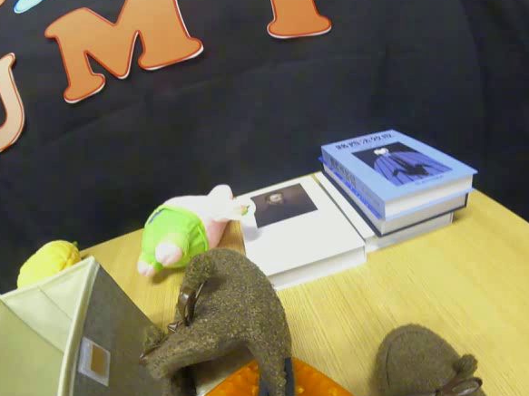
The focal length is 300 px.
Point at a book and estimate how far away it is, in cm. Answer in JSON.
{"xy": [303, 242], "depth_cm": 42.3}
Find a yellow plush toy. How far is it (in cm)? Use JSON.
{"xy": [57, 254], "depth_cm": 48.5}
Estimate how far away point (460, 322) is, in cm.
27.7
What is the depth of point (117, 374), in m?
0.19
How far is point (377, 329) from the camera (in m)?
0.30
